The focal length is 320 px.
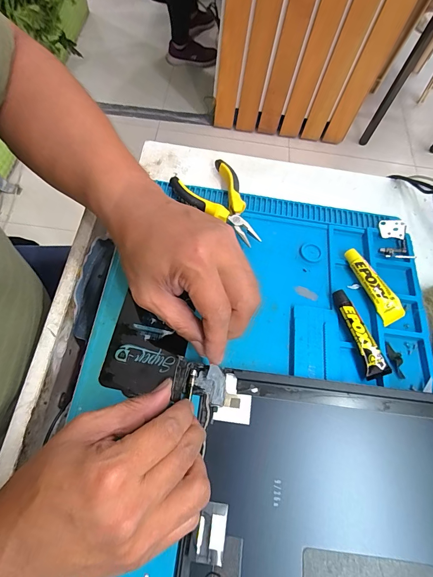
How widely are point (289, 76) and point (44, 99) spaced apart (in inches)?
53.69

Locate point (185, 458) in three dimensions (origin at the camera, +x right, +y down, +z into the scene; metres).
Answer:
(-0.020, 0.111, 0.213)

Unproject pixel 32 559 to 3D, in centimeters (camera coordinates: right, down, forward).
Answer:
(-9.9, 14.5, 17.4)

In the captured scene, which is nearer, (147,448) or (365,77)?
(147,448)

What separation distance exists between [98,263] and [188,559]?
293mm

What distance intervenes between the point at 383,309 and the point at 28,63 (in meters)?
0.403

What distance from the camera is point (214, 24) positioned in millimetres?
1803

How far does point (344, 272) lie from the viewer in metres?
0.347

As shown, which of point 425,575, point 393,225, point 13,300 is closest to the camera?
point 425,575

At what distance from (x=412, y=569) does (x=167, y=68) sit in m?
2.064

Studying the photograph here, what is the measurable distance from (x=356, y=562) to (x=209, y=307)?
0.686ft

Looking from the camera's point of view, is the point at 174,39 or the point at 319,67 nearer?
the point at 319,67

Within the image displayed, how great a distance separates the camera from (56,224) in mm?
1217

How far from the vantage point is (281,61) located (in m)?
1.316

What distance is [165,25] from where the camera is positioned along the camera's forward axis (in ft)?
5.747

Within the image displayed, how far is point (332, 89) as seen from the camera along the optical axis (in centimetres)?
134.9

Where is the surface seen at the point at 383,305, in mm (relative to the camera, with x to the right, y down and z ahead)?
(164, 17, 320)

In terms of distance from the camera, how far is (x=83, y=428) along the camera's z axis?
21.4 cm

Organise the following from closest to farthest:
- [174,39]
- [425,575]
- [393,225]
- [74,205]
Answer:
[425,575] → [393,225] → [74,205] → [174,39]

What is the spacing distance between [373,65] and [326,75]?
17.2cm

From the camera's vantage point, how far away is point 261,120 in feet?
4.891

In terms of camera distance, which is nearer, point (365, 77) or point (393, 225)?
point (393, 225)

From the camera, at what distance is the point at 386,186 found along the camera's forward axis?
40.9 centimetres
